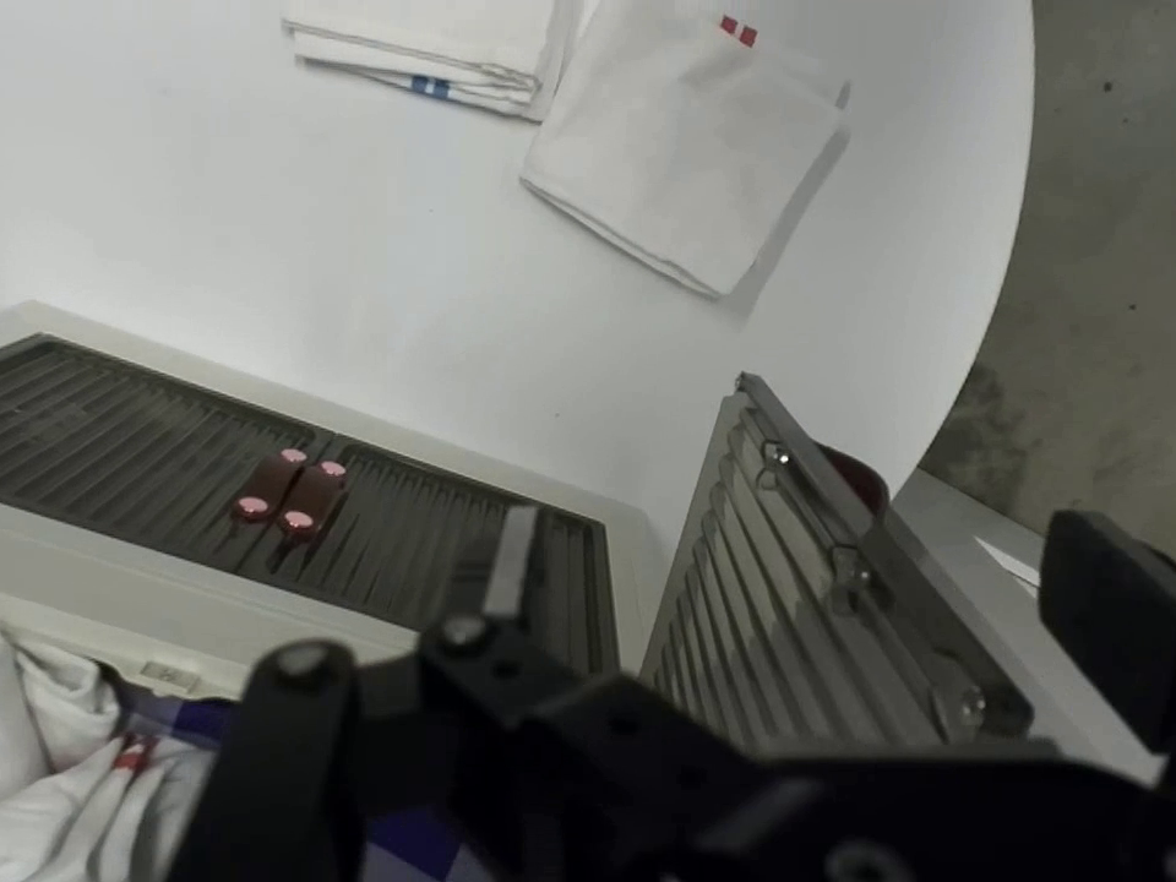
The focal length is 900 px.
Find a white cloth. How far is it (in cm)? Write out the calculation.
Pixel: (690, 130)
Edge pixels: (569, 68), (793, 197)
Apparent span = sqrt((793 - 569)^2 + (197 - 68)^2) = 258 px
Real span ≈ 16.8 cm
Depth = focal length * real span / apparent span = 900 * 16.8 / 258 = 58.6 cm
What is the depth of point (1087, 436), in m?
1.541
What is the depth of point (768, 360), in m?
0.656
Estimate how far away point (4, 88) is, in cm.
57.8
